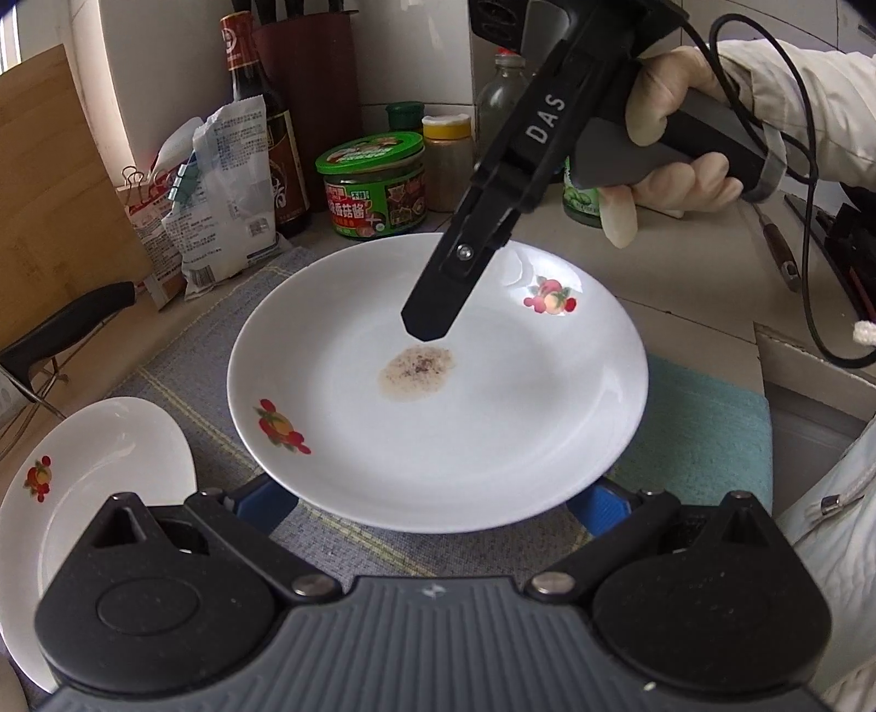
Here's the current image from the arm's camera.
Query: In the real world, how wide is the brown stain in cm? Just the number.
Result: 3.6
